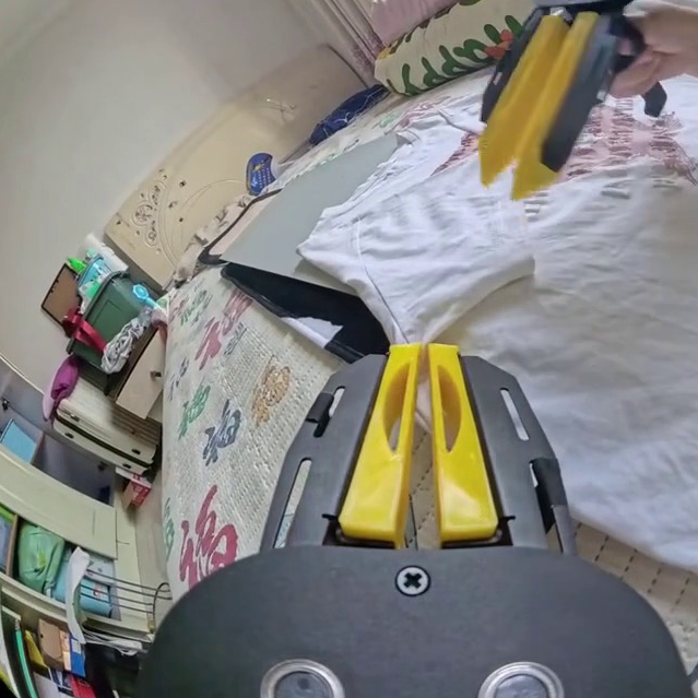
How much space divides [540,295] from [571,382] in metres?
0.08

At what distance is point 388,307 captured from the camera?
1.055ft

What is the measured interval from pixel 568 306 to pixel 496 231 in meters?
0.13

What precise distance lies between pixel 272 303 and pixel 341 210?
0.24m

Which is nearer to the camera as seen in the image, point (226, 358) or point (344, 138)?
point (226, 358)

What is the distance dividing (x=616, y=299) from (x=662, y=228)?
0.302ft

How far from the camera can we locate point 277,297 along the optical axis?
1.892 feet

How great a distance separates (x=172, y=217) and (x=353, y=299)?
2.68m

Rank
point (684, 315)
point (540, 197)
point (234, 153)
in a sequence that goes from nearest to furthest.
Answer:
point (684, 315) < point (540, 197) < point (234, 153)

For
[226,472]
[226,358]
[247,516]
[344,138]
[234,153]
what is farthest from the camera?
[234,153]

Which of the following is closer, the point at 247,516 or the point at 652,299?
the point at 652,299

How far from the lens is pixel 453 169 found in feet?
1.36

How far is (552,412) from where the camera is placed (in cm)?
16.4

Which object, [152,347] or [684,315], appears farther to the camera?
[152,347]

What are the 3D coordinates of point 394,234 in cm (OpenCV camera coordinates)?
(6.0, -16.0, 40.8)

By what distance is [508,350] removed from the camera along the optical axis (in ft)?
0.68

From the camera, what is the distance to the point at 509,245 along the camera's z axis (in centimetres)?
25.8

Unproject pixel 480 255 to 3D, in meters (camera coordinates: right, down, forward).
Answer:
(0.129, -0.095, 0.278)

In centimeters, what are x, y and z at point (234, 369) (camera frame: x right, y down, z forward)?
(-22.0, 3.9, 57.6)

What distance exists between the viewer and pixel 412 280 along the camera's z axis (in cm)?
32.5

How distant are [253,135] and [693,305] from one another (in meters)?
3.16

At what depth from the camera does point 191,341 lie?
3.372 ft

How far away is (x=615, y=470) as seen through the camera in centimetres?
11.9
